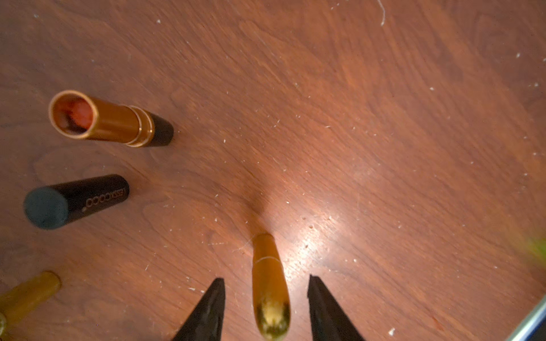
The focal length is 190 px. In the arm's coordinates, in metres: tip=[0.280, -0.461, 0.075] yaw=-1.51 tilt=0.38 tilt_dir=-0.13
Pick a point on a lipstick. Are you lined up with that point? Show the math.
Lipstick: at (84, 117)
Spot straight below the gripper: (268, 278)
Gap right in the image ≈ -0.075 m
Gap up in the image ≈ 0.075 m
Image right, in the arm's axes = (cos(yaw), sin(yaw)) = (cos(-1.51), sin(-1.51)) = (0.061, -0.998)
Image up, in the arm's axes = (-sin(yaw), cos(yaw)) = (0.998, 0.061)
Move = gap right × image right + gap up × image up = -0.075 × (0.061, -0.998) + 0.075 × (0.998, 0.061) = (0.070, 0.079) m
New position = tip + move = (0.280, -0.461) + (0.070, 0.079) = (0.350, -0.382) m
Length of the move = √(0.070² + 0.079²) = 0.106 m
Lined up (within 0.02 m)? 0.106 ≥ 0.02, so no
